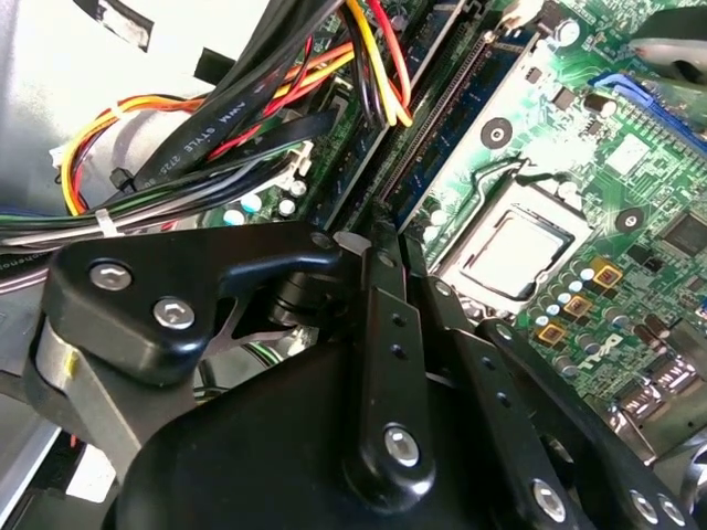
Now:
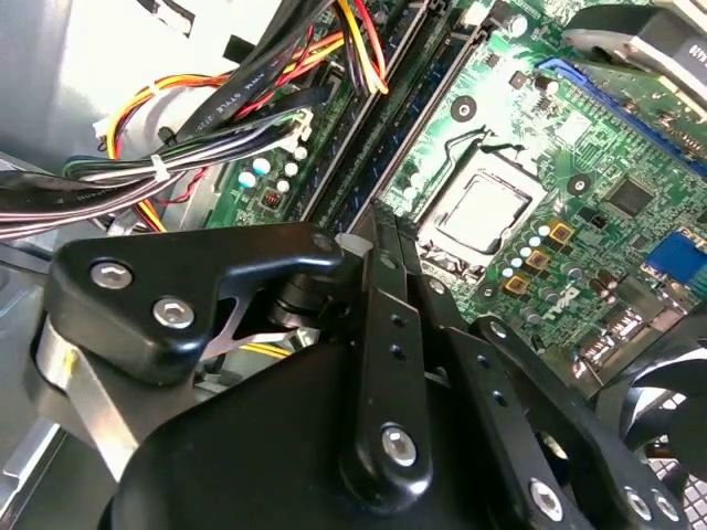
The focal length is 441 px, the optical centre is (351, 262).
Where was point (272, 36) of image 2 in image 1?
[256, 51]
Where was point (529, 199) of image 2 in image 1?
[571, 238]
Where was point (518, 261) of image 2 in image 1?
[555, 308]
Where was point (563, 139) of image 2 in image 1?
[614, 168]
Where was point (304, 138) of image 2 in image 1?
[302, 172]
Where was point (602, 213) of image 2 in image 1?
[655, 252]
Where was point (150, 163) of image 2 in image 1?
[95, 222]
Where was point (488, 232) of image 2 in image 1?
[521, 276]
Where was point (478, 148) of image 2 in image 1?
[513, 180]
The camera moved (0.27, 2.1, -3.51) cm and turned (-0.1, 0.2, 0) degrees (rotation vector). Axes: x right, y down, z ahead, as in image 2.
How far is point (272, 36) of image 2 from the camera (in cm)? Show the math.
In image 1: (256, 51)
Lens distortion: small
Corrected for the turn = (256, 51) rotated by (0.1, -0.2, 0) degrees = (254, 50)
Parallax in x = 254 − 272 = -18 px
Pixels from centre = 254 − 351 = -97 px
Depth = (focal length × move right − pixels from centre × move ahead) / parallax = (441 × 0.27 − (-97) × (-3.51)) / (-18) = (119.07 − 340.47) / (-18) = -221.4 / (-18) = 12.3 cm
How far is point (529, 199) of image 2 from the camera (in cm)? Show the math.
In image 1: (571, 238)
Lens distortion: small
Corrected for the turn = (571, 238) rotated by (0.1, -0.2, 0) degrees = (569, 237)
Parallax in x = 569 − 529 = 40 px
Pixels from centre = 569 − 351 = 218 px
Depth = (focal length × move right − pixels from centre × move ahead) / parallax = (441 × 0.27 − 218 × (-3.51)) / 40 = (119.07 − (-765.18)) / 40 = 884.25 / 40 = 22.1 cm
